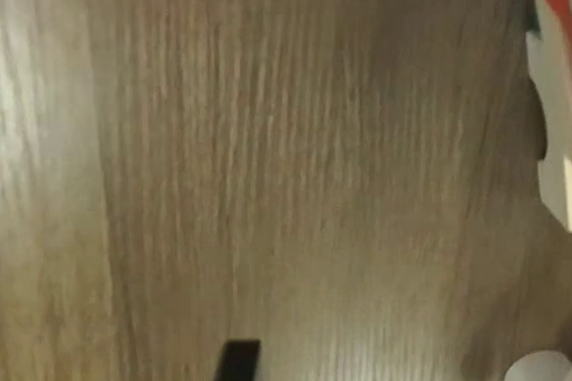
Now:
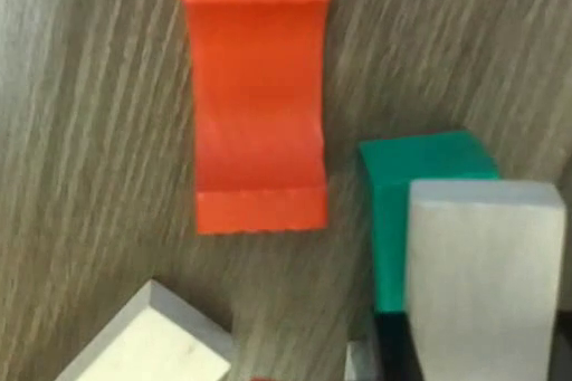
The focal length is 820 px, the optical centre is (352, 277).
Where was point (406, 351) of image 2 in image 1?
on the gripper
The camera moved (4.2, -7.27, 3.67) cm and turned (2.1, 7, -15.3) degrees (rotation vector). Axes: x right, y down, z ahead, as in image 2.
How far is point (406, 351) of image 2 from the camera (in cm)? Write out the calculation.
Match in image 1: it moves with the camera, so can't triangulate
Depth ~ 14.8 cm
